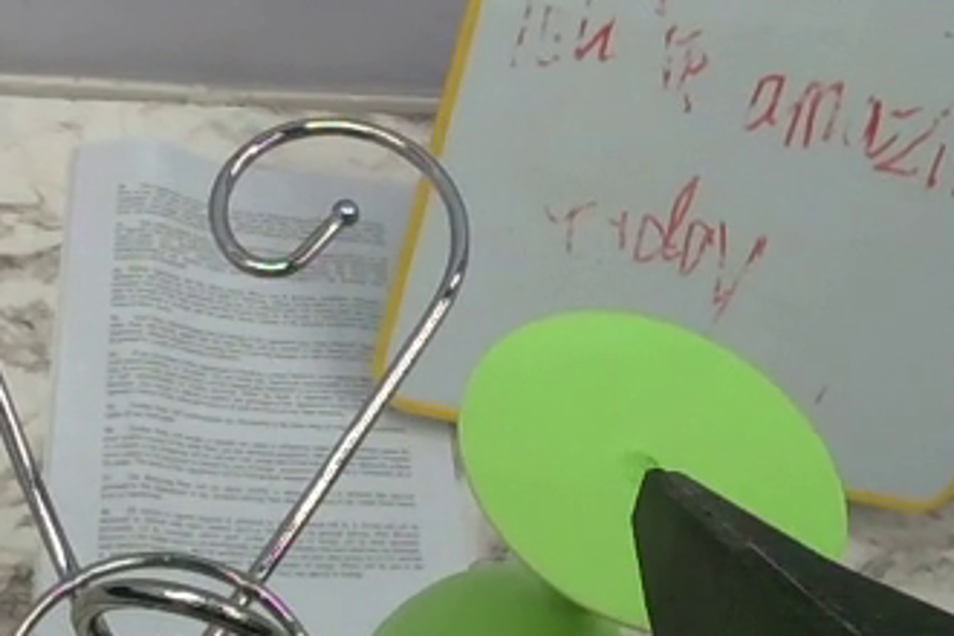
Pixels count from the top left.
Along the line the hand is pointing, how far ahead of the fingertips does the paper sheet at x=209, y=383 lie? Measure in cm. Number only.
28.7
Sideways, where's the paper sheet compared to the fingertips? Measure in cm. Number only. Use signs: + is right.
-6.7
